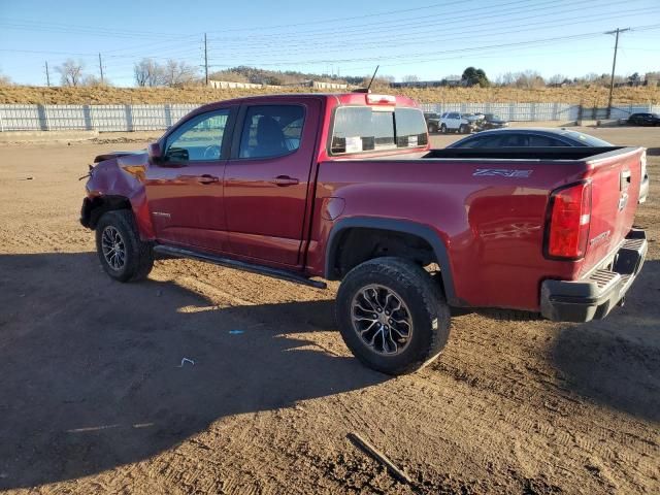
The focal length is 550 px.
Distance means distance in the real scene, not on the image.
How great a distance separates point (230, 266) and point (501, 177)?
2759 mm

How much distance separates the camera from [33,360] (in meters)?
4.37

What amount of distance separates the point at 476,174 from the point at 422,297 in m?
0.89

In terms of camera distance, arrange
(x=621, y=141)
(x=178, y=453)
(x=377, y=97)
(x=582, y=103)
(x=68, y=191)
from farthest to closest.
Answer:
(x=582, y=103), (x=621, y=141), (x=68, y=191), (x=377, y=97), (x=178, y=453)

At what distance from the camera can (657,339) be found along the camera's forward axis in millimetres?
4426

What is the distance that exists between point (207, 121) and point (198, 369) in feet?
8.00

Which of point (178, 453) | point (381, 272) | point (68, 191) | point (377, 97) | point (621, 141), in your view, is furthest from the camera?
point (621, 141)

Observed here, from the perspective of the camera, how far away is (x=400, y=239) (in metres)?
4.19

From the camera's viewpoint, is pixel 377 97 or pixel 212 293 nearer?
pixel 377 97

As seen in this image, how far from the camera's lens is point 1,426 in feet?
11.3

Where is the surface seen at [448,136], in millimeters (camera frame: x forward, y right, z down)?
(37125, 7935, -7450)

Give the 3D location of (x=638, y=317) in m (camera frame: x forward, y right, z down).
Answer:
(4.90, 2.74, 0.62)

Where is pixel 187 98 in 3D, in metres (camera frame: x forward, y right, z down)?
(56.25, -14.54, -15.17)

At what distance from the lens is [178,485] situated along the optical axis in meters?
2.87

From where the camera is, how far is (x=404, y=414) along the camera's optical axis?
3.49 m

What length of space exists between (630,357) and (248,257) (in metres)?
3.21

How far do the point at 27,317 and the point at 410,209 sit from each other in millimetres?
3901

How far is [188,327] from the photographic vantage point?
5.00 metres

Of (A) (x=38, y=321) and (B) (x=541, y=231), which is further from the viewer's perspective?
(A) (x=38, y=321)

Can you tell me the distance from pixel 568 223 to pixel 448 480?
1.55 metres

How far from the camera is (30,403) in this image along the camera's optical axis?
146 inches

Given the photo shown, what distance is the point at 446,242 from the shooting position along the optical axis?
359 cm

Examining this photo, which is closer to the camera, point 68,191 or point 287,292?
point 287,292
